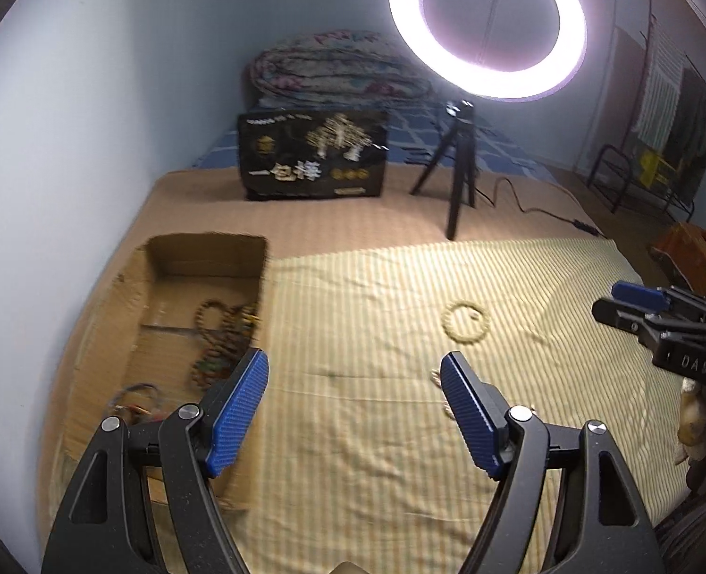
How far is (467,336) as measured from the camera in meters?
0.290

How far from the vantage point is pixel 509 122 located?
54.44 inches

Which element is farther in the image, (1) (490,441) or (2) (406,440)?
(2) (406,440)

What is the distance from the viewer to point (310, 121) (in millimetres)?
375

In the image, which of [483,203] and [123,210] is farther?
[483,203]

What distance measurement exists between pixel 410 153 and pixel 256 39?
93.2cm

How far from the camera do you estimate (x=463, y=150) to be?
14.04 inches

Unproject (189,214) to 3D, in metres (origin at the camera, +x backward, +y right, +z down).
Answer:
(-0.419, -0.272, -0.120)

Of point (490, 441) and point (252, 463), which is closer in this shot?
point (490, 441)

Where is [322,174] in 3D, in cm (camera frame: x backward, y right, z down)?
(-42.9, -4.7, -17.4)

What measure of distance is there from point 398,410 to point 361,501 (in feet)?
0.288

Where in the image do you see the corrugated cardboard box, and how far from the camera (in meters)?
(129,321), 0.247 meters

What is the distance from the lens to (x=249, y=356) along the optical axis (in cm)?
10.3

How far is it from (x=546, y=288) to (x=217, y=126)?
91.0 cm

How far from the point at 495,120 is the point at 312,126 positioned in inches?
60.81

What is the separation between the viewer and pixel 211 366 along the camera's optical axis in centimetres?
23.8

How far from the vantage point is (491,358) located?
272 mm

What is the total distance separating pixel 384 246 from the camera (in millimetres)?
385
